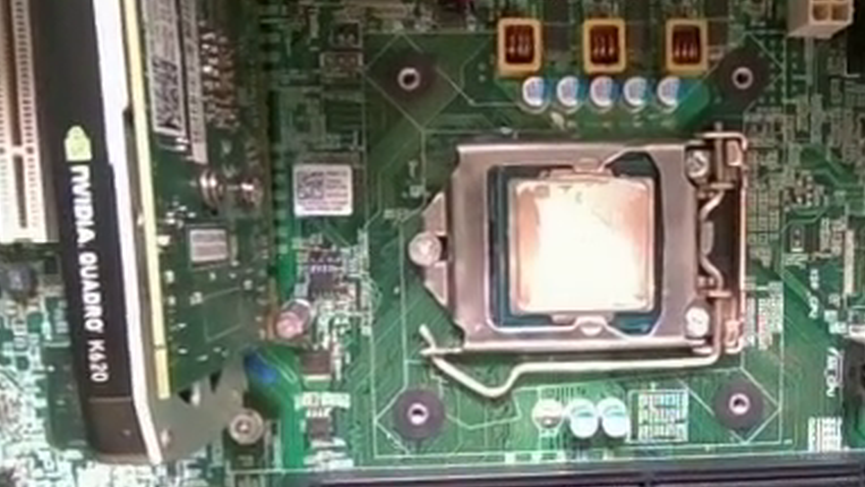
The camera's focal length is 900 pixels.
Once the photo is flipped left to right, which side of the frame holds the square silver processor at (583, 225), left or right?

left

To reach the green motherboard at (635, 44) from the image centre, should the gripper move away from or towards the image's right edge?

towards

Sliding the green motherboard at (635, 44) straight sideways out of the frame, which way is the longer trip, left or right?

left

